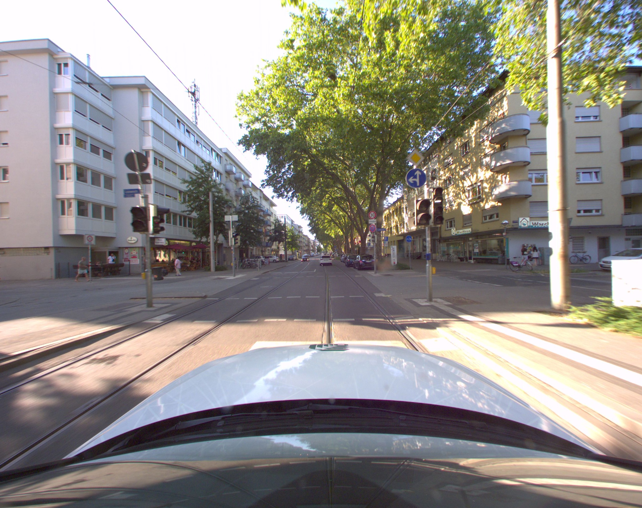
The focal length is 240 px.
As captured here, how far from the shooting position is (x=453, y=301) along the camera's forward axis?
23.2 feet

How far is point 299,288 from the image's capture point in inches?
427

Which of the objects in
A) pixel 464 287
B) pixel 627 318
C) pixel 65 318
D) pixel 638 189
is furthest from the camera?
pixel 638 189

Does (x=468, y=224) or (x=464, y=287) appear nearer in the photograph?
(x=464, y=287)

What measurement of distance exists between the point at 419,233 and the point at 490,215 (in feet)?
51.8

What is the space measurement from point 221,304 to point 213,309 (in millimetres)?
671

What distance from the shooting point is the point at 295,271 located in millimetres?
22657

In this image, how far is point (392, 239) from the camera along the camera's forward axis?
57959 mm

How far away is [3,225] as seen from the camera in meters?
18.1

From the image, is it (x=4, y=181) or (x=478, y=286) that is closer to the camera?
(x=478, y=286)

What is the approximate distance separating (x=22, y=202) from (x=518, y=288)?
32.0 meters

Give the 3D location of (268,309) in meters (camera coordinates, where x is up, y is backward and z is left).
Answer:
(-1.60, -6.81, 1.61)

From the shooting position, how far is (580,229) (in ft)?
68.3

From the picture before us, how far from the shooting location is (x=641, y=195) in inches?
831

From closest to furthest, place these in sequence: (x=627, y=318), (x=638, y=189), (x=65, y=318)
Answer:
(x=627, y=318), (x=65, y=318), (x=638, y=189)

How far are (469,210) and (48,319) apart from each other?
31.6m

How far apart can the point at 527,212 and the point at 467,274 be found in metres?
11.5

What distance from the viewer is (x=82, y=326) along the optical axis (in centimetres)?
528

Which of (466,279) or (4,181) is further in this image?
(4,181)

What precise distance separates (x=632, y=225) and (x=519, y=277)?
17.2m

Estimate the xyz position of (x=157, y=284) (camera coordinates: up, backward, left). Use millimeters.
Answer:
(-1868, -14083, 9861)

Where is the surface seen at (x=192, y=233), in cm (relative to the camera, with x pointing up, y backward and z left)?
(206, -2643, 1464)

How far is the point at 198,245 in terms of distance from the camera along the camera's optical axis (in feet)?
94.9
